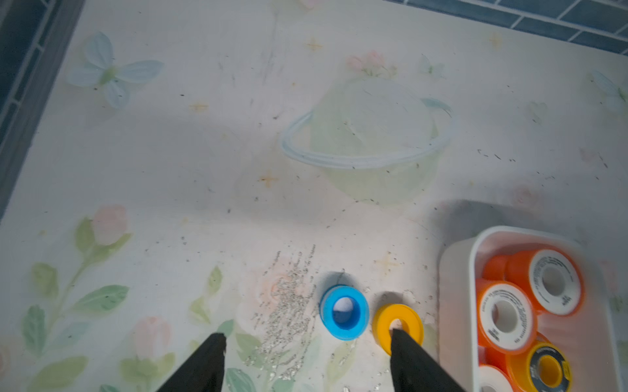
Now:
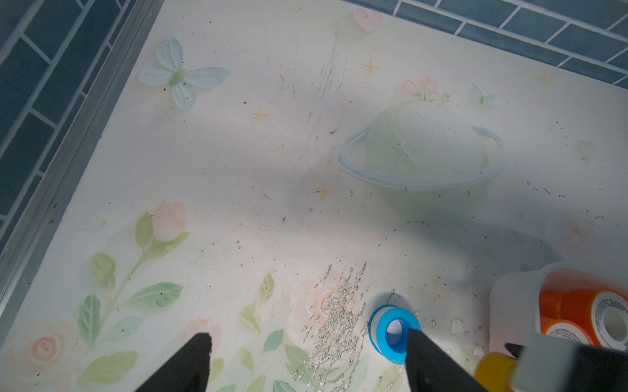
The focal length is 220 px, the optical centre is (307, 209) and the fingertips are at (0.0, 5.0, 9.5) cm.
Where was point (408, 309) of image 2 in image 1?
[358, 286]
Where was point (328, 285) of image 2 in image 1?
[277, 271]
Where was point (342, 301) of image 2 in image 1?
[292, 285]
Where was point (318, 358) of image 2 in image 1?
[270, 342]
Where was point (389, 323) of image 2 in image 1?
[336, 302]
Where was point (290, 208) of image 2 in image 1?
[235, 199]
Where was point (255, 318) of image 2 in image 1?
[204, 311]
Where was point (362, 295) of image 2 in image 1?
[312, 277]
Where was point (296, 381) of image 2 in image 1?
[248, 366]
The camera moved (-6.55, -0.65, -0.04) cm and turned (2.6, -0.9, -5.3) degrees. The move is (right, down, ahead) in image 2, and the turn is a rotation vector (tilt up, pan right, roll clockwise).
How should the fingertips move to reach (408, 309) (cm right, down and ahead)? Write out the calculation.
In image 1: (358, 286)
Lens distortion: small
Without the rotation = (358, 286) rotated by (-2.6, 0.9, 5.3) degrees = (355, 302)
Shift in x = 355 − 408 = -53 px
Pixels from centre = 355 − 307 = 48 px
Depth = (focal length × move right − pixels from centre × move ahead) ÷ shift = (220 × (-6.55) − 48 × (-0.04)) ÷ (-53) = (-1441 − (-1.92)) ÷ (-53) = -1439.08 ÷ (-53) = 27.2 cm
Right of the camera ≈ 12.6 cm
Down from the camera ≈ 11.5 cm
From the fingertips = (right, down, depth) − fingertips = (12.6, 11.5, 27.2) − (0.0, 5.0, 9.5) = (12.6, 6.5, 17.7) cm
Would the fingertips close on that exact spot? no
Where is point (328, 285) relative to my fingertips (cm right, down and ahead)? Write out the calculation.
In image 1: (277, 271)
Lens distortion: small
Without the rotation = (277, 271) rotated by (-2.6, 0.9, 5.3) degrees = (274, 279)
Shift in x = 274 − 328 = -54 px
Pixels from centre = 274 − 307 = -33 px
Depth = (focal length × move right − pixels from centre × move ahead) ÷ shift = (220 × (-6.55) − (-33) × (-0.04)) ÷ (-54) = (-1441 − 1.32) ÷ (-54) = -1442.32 ÷ (-54) = 26.7 cm
Right of the camera ≈ 2.6 cm
Down from the camera ≈ 8.5 cm
From the fingertips = (right, down, depth) − fingertips = (2.6, 8.5, 26.7) − (0.0, 5.0, 9.5) = (2.6, 3.5, 17.2) cm
Would the fingertips close on that exact spot? no
